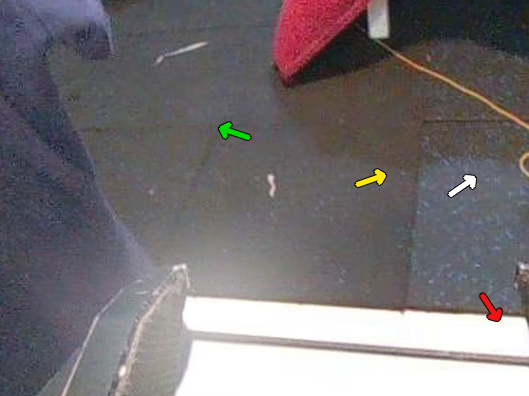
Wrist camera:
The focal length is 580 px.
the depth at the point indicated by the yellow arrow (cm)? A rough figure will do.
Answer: 104
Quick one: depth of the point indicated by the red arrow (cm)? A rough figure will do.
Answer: 80
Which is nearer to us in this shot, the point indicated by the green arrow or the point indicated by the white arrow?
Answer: point indicated by the white arrow
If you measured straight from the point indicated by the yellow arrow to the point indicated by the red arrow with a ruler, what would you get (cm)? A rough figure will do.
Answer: 34
